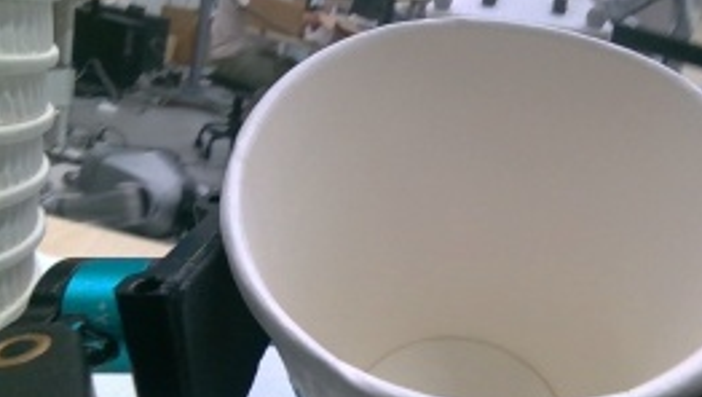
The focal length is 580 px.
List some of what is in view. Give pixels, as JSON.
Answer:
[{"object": "open cup", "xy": [497, 221]}]

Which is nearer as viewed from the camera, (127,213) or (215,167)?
(127,213)

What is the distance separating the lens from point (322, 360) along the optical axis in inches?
2.44

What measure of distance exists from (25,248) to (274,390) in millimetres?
301

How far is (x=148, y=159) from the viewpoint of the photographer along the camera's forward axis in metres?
2.116

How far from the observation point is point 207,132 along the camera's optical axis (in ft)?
10.847

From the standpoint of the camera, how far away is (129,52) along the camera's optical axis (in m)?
3.680

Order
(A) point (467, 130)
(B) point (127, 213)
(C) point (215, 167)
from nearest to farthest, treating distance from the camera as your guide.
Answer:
1. (A) point (467, 130)
2. (B) point (127, 213)
3. (C) point (215, 167)

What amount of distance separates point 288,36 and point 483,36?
2.946 metres

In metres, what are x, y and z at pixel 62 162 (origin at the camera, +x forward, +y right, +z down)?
(2.392, -1.083, -0.136)

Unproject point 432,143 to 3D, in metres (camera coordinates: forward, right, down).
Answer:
(0.117, 0.017, -0.011)

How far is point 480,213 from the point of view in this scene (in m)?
0.128

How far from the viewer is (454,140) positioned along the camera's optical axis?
11.7 cm

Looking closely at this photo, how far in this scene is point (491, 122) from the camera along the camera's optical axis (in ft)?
0.374

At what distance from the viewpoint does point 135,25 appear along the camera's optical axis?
366.4 cm

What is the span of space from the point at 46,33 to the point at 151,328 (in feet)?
0.320

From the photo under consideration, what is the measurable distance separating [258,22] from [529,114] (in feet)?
9.805
